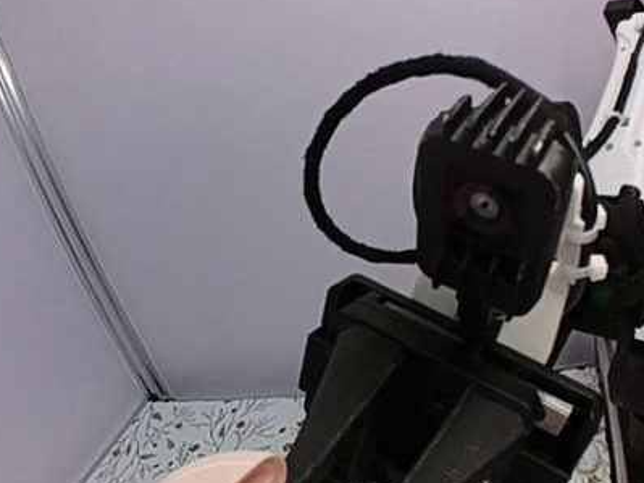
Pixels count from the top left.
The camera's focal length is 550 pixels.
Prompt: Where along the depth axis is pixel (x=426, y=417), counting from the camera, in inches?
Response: Depth: 6.4 in.

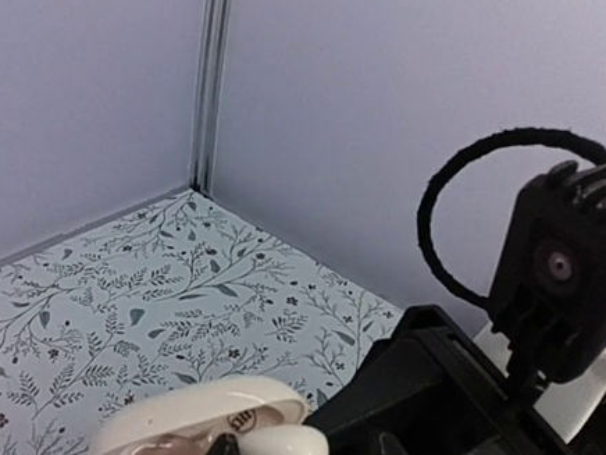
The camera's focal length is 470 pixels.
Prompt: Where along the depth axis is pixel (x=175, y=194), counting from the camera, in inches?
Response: Depth: 32.4 in.

